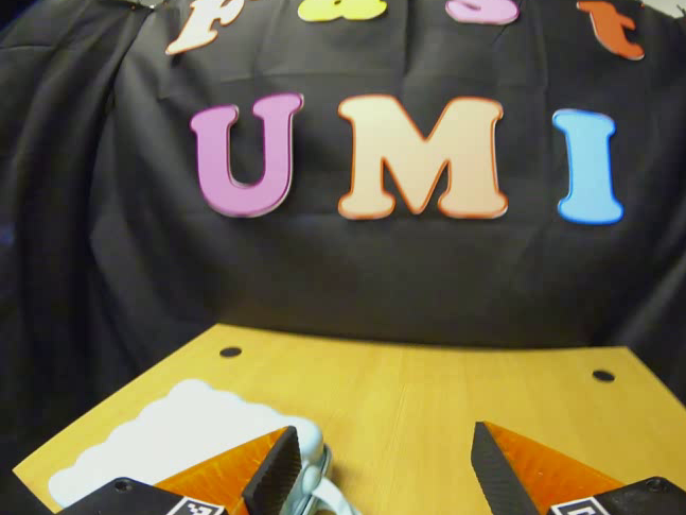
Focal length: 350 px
Q: Which is closer to the camera if you compare the spot at column 299, row 62 and the spot at column 388, row 312? Reply in plain English.
A: The spot at column 299, row 62, I think.
Q: Estimate the distance between the camera and the spot at column 147, row 200. Use inches. Reply in plain English.
A: That's 31.4 inches.
Q: Hey, which is nearer the camera, the spot at column 183, row 478 or the spot at column 154, row 162? Reply in plain English.
A: That's the spot at column 183, row 478.
